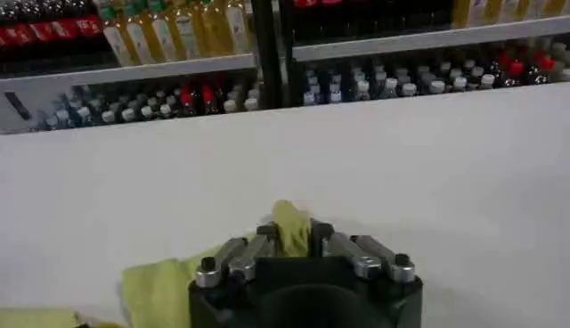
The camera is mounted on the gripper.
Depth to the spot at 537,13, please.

approx. 0.732 meters

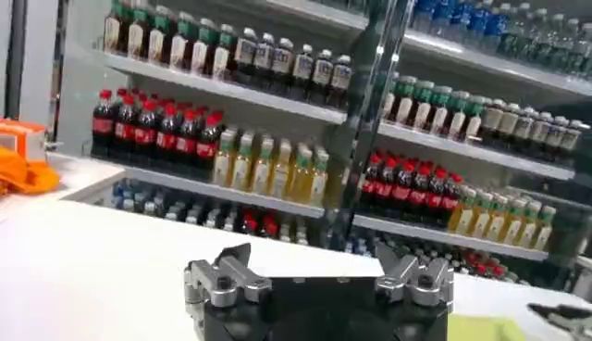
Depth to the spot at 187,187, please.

approx. 1.080 meters

